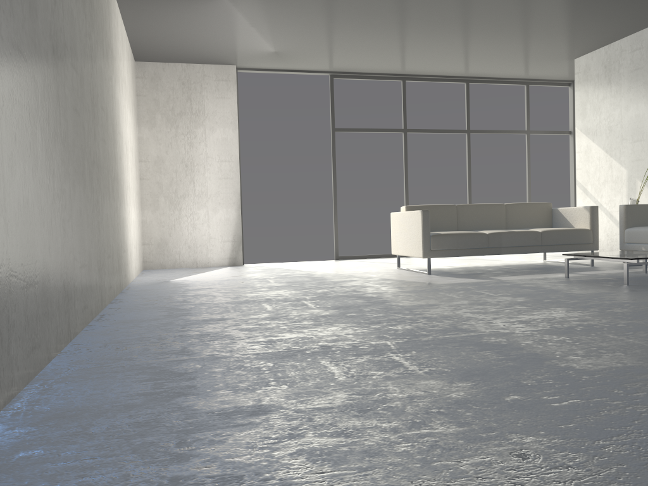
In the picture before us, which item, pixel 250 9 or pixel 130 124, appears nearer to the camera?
pixel 250 9

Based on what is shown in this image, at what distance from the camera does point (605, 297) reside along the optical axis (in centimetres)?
338

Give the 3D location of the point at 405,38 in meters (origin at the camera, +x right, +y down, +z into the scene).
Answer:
(0.90, -2.24, 6.15)

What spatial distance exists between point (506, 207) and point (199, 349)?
4.50m

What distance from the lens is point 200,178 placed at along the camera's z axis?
22.7 feet

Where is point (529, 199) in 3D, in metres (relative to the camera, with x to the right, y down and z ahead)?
(3.02, -0.64, 8.22)

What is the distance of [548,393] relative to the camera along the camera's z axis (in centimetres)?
156

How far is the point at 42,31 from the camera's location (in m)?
2.18

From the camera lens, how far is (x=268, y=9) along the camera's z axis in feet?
17.1

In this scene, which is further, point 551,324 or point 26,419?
point 551,324

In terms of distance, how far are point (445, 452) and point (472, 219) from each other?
4.89 meters

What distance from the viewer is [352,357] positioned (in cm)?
204

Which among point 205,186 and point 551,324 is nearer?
point 551,324

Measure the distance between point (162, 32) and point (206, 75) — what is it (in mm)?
1185

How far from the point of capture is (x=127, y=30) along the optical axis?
18.5 feet

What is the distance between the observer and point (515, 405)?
4.81ft

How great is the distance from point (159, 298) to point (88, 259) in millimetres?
985

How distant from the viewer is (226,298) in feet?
12.6

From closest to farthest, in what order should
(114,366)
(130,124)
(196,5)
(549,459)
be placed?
1. (549,459)
2. (114,366)
3. (196,5)
4. (130,124)

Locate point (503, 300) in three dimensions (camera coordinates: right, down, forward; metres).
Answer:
(1.07, 0.35, 3.35)

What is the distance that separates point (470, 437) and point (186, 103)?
632 cm

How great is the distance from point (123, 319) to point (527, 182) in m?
6.69

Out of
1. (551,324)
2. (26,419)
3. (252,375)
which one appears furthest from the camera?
(551,324)
